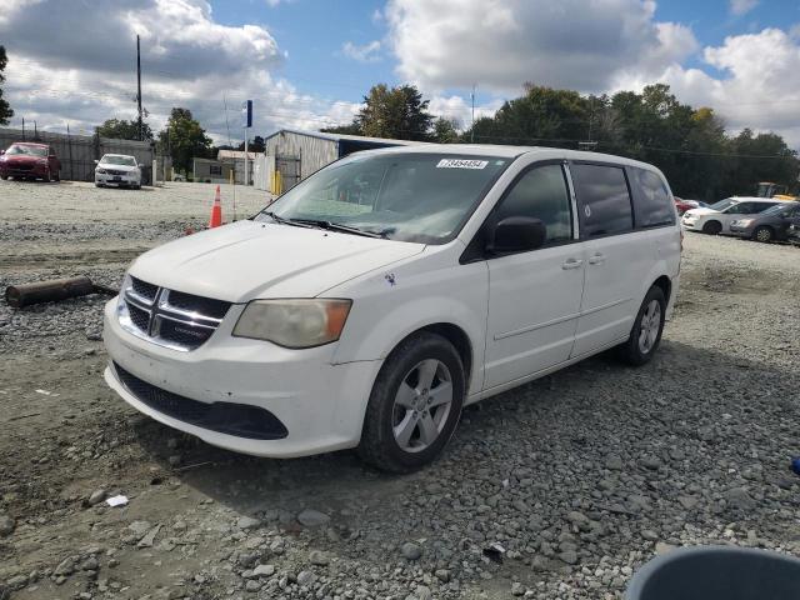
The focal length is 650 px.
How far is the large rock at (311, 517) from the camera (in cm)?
309.1
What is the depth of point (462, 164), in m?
4.316
